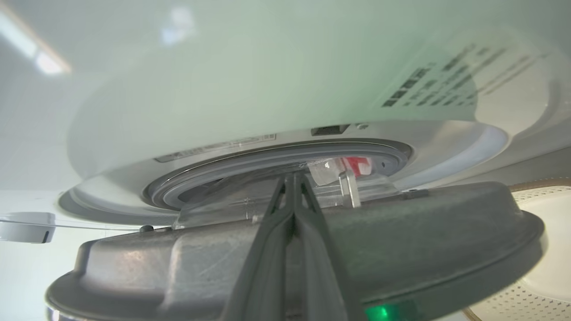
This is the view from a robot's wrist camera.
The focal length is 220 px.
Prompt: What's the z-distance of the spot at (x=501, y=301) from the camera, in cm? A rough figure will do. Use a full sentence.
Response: The z-distance from the camera to the spot at (x=501, y=301) is 39 cm.

